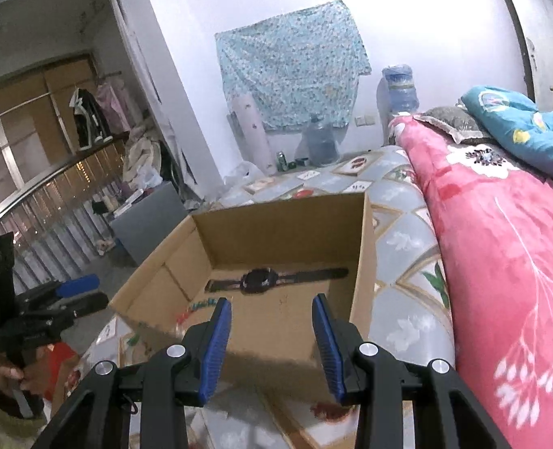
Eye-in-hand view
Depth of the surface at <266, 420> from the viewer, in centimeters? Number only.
19.9

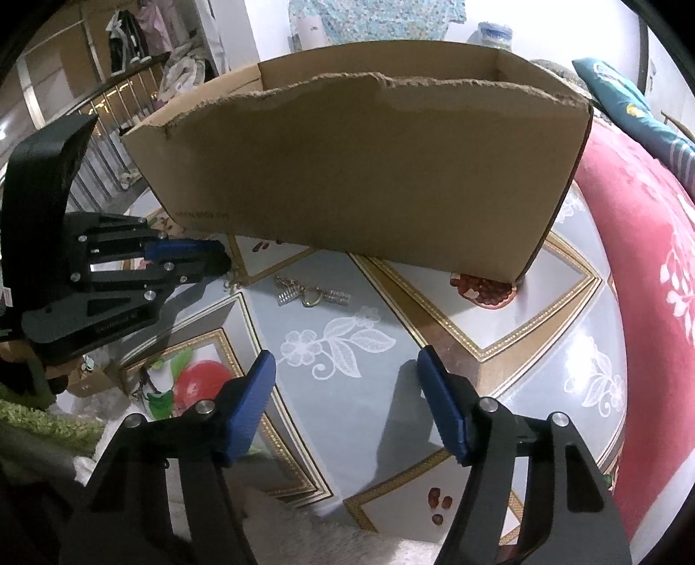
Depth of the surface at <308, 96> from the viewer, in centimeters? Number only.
8.6

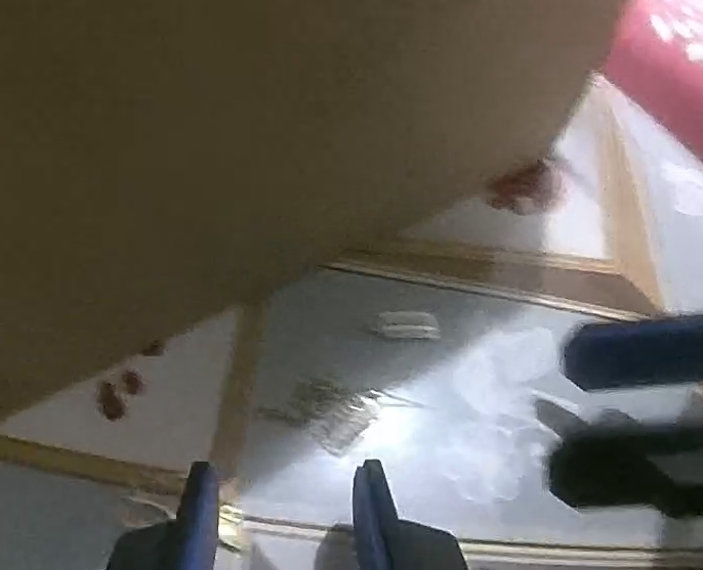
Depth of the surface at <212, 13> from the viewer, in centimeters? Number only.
8.5

